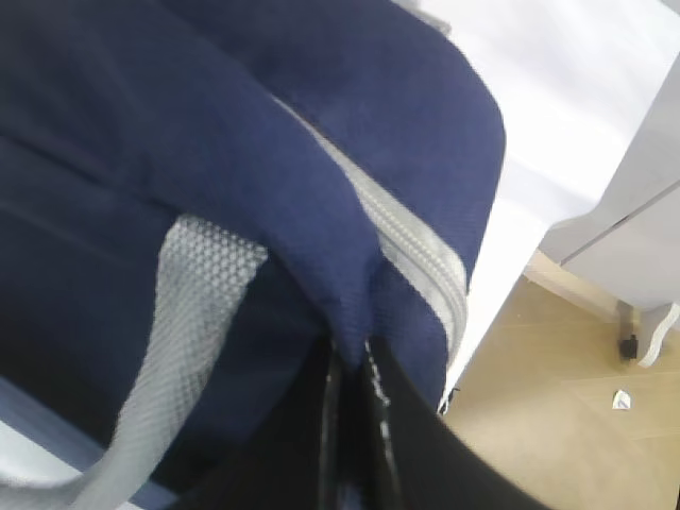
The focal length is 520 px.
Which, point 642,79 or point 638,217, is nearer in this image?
point 642,79

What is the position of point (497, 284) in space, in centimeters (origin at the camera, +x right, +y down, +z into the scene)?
(11.3, 3.3, 37.7)

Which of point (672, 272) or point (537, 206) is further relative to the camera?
point (672, 272)

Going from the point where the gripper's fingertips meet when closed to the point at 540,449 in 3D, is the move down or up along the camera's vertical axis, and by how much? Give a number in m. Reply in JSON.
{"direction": "down", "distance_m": 0.425}

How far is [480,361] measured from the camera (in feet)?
3.926

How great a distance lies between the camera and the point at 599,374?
1277 millimetres

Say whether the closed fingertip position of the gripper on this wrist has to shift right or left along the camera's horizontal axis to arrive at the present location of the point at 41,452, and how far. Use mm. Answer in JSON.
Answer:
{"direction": "left", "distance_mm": 149}

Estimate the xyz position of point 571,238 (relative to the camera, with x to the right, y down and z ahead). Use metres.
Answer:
(0.540, 0.002, 1.229)

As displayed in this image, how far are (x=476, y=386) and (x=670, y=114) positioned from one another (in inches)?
25.81

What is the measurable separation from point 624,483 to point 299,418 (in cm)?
132.9

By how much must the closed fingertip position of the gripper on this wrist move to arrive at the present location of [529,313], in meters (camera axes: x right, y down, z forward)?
(0.467, 0.157, 1.180)

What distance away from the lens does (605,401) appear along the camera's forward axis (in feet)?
4.073

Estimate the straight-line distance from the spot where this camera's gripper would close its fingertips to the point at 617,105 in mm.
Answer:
519

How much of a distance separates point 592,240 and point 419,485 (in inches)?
50.25

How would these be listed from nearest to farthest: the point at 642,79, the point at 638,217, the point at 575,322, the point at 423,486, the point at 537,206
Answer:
the point at 423,486
the point at 537,206
the point at 642,79
the point at 638,217
the point at 575,322

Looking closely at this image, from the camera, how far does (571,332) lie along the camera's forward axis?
4.313ft

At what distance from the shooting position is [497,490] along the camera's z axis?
0.064 m

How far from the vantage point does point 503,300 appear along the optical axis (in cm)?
37.2

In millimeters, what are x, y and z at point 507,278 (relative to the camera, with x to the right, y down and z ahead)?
(122, 30, 381)

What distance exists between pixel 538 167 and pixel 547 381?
3.034 feet

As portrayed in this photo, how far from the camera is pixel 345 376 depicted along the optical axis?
0.104 metres

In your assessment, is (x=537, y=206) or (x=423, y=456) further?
(x=537, y=206)

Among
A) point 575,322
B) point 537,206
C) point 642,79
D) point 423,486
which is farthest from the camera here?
point 575,322

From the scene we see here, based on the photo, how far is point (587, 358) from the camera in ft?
4.232

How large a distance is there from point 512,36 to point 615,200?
2.267ft

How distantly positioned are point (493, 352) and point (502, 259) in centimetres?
89.8

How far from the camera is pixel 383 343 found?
0.365 ft
